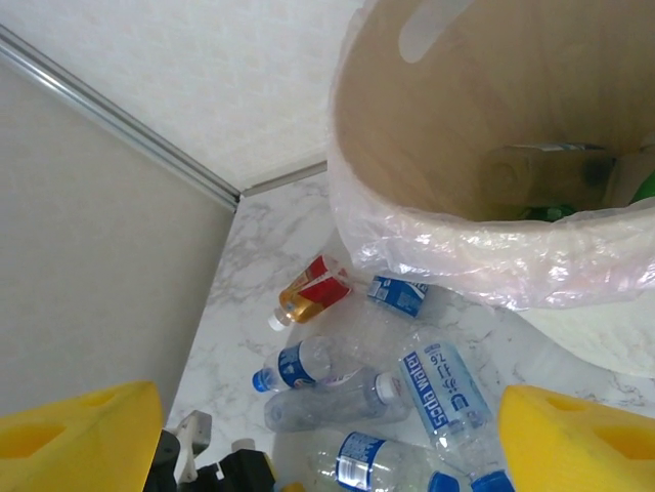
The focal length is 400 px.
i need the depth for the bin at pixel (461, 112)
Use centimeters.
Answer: 33.2 cm
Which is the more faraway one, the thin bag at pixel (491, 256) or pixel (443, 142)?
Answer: pixel (443, 142)
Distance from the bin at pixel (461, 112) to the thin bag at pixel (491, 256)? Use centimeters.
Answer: 22.5 cm
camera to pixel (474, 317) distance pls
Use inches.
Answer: 17.5 in
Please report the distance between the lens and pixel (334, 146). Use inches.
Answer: 9.0 in
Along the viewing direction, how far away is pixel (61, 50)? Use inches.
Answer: 25.8 in
